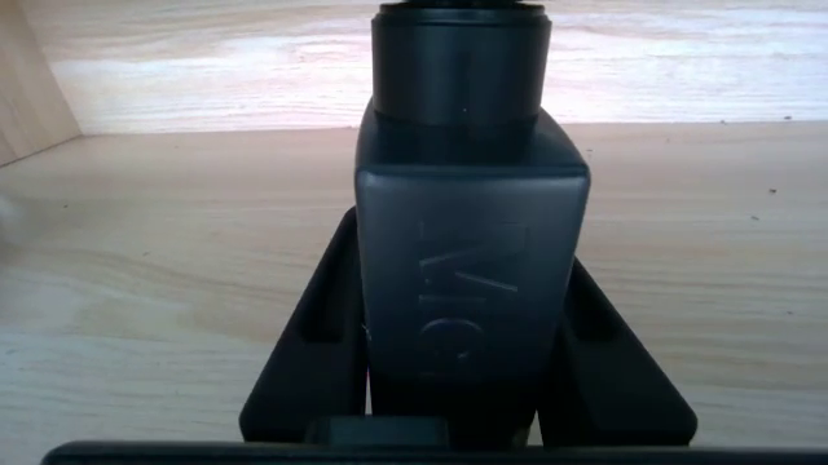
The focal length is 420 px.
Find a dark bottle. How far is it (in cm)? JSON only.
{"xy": [472, 180], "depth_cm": 6.3}
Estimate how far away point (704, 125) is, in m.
0.366
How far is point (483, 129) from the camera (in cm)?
7.3
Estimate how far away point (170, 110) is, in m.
0.451
